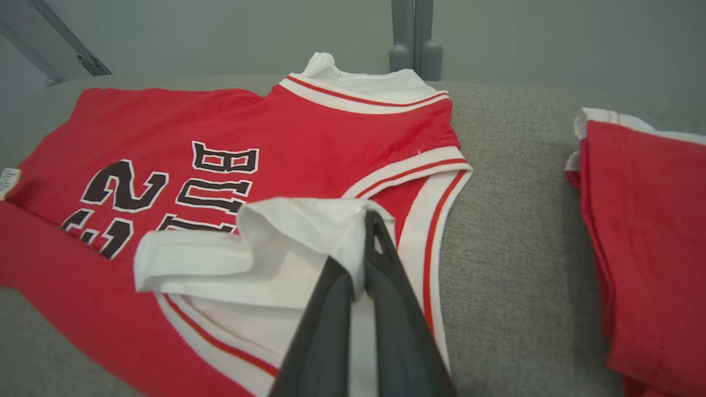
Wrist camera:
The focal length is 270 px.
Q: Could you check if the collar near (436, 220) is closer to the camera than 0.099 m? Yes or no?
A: no
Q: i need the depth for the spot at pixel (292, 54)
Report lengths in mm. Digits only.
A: 589
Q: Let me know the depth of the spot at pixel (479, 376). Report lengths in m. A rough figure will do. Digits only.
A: 0.11
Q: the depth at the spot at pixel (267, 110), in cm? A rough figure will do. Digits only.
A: 23
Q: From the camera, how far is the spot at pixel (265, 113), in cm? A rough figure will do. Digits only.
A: 23
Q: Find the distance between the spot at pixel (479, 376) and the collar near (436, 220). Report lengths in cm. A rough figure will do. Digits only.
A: 7
